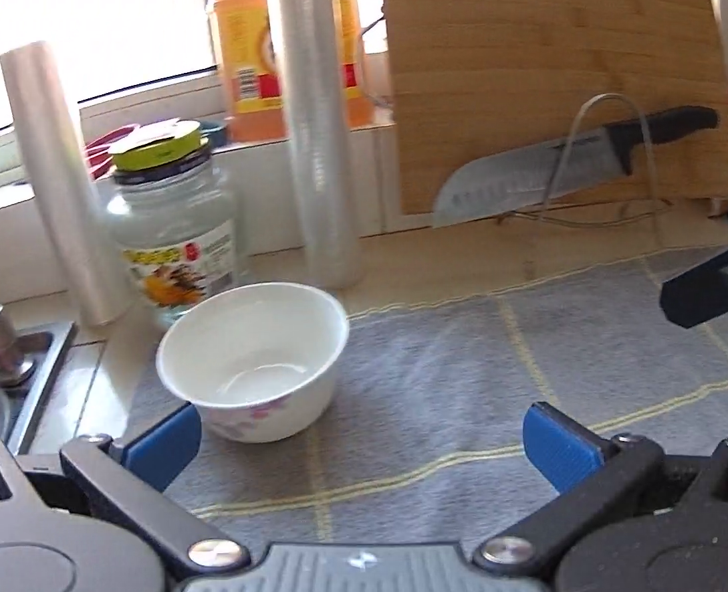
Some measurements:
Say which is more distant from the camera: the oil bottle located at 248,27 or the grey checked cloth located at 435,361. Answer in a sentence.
In terms of distance to the camera, between the oil bottle located at 248,27 and the grey checked cloth located at 435,361 the larger belongs to the oil bottle.
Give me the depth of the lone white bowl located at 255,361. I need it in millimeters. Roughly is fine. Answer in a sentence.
In this image, the depth of the lone white bowl located at 255,361 is roughly 317 millimeters.
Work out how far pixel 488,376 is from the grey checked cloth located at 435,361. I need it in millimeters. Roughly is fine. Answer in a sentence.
The 3D distance between pixel 488,376 and the grey checked cloth located at 435,361 comes to 36 millimeters.
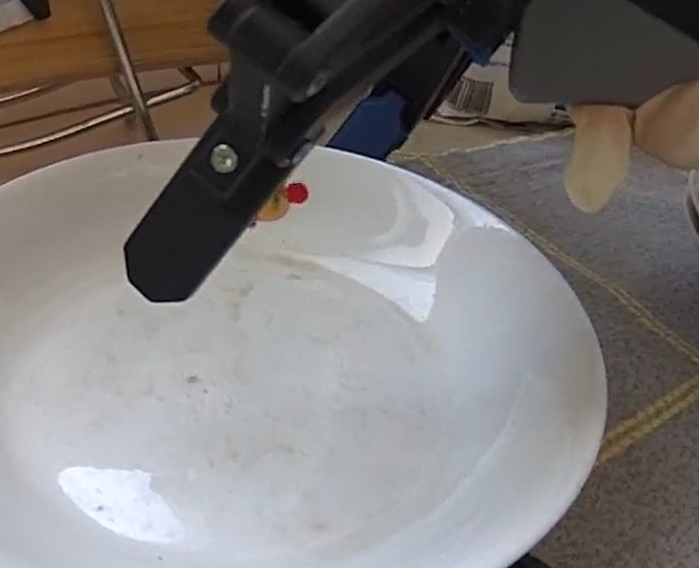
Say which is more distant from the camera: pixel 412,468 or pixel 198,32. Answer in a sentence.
In terms of distance to the camera, between pixel 412,468 and pixel 198,32 the larger belongs to pixel 198,32.
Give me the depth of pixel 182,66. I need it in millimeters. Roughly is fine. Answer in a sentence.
In this image, the depth of pixel 182,66 is roughly 254 millimeters.
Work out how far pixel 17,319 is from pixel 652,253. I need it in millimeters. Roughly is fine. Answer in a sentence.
The 3D distance between pixel 17,319 and pixel 652,253 comes to 235 millimeters.
